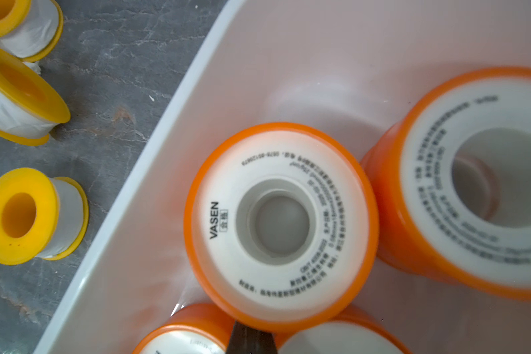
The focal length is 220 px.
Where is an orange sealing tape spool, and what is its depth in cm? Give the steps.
Position in the image: (279, 161)
Edges: (189, 257), (373, 196)
Size in the image = sqrt((373 - 189)^2 + (257 - 196)^2) = 194 px
Physical size: about 7.0 cm
Distance = focal length * physical size / size in the image = 220 * 7.0 / 194 = 7.9 cm
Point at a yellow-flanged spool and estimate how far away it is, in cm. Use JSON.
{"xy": [17, 203], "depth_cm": 15.0}
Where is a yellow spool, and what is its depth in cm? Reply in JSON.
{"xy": [13, 78], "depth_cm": 14.4}
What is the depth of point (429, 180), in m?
0.074
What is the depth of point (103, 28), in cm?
18.0
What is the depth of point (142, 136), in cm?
16.1
